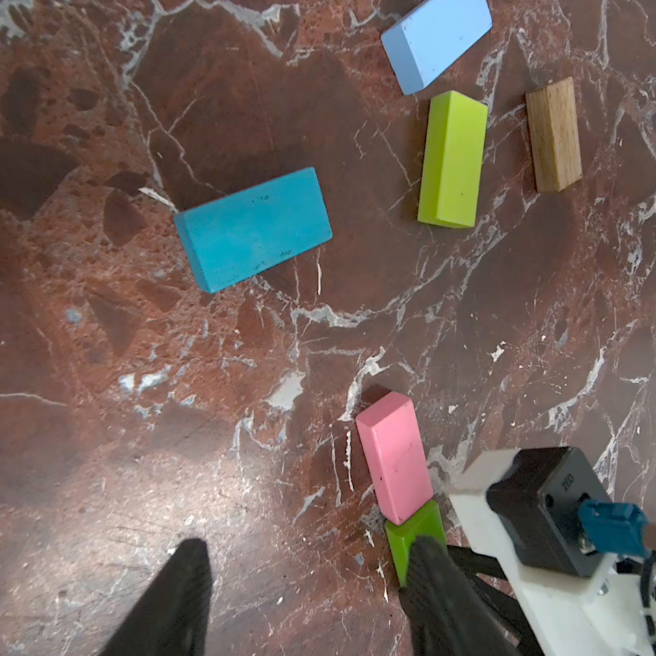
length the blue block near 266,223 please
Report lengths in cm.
6.2
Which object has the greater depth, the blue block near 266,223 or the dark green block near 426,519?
dark green block
